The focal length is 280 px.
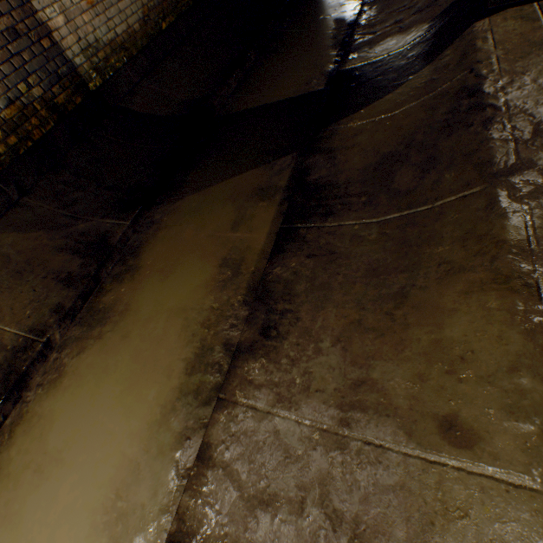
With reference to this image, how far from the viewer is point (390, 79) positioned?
2.75m

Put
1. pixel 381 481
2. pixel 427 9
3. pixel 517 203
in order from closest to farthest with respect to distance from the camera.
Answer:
pixel 381 481 → pixel 517 203 → pixel 427 9

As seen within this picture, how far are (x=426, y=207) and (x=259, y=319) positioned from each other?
3.91ft

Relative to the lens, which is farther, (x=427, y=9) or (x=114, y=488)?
(x=427, y=9)

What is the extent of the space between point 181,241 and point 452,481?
243cm

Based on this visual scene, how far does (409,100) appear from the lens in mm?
2352

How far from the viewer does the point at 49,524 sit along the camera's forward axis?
1547mm

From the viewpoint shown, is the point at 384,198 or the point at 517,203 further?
the point at 384,198

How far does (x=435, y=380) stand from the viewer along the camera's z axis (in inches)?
43.2

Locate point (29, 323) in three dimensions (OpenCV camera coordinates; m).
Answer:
(-2.04, 0.44, 2.36)

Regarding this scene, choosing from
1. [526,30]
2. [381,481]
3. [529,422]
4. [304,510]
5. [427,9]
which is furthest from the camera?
[427,9]

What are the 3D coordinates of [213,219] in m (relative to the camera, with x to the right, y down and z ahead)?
(-0.55, -0.49, 2.64)

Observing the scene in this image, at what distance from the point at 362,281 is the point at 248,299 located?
81 cm

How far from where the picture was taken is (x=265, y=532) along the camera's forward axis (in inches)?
44.6

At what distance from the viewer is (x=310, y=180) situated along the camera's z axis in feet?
7.66

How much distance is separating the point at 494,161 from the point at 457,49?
5.00ft

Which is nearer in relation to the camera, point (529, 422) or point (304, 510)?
point (529, 422)

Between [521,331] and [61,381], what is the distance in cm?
278

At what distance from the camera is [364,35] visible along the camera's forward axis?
364 cm

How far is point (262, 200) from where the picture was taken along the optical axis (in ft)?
8.47

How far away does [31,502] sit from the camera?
1.65 meters

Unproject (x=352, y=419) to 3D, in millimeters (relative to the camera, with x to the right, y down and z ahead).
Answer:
(356, 654, 1218)

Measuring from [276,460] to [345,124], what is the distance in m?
2.72
